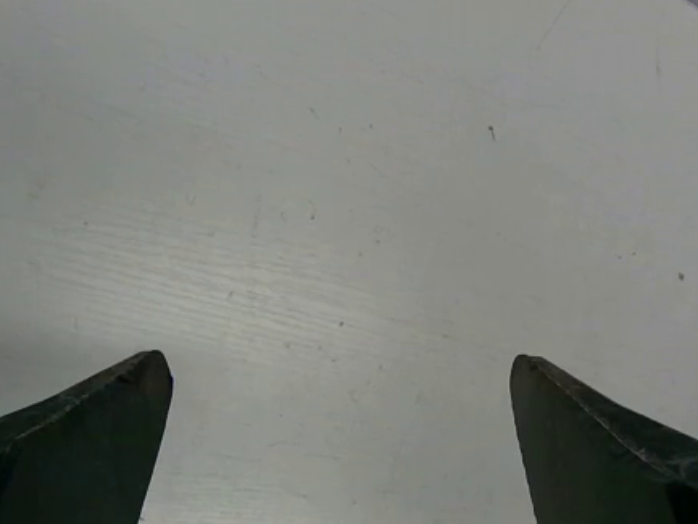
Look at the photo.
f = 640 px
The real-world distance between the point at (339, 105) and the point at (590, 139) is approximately 19.9 cm.
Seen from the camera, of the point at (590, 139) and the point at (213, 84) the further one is the point at (590, 139).
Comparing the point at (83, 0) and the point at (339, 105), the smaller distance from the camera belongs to the point at (83, 0).
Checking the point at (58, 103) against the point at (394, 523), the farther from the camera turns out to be the point at (394, 523).
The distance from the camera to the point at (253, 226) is 34.7 cm.
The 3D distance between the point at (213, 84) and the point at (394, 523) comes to 27.1 cm.
